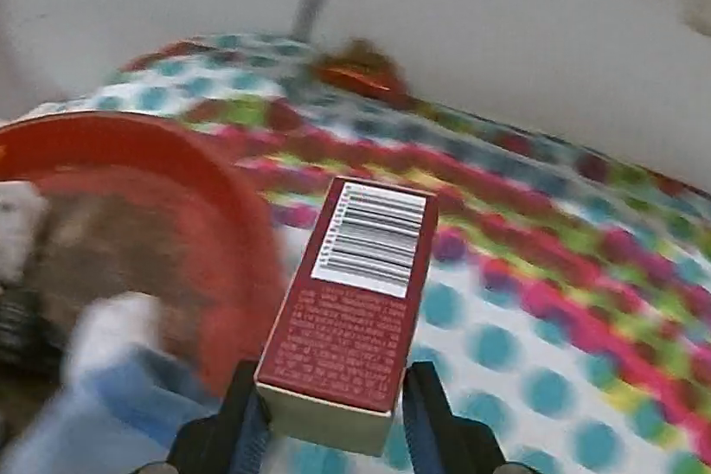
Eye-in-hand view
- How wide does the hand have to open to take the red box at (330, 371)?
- Just about 28 millimeters.
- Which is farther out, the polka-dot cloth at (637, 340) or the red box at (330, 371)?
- Probably the polka-dot cloth.
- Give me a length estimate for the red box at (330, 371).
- It's 63 millimeters long.
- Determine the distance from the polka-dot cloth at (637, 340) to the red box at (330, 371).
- Best guess: 229 millimeters.
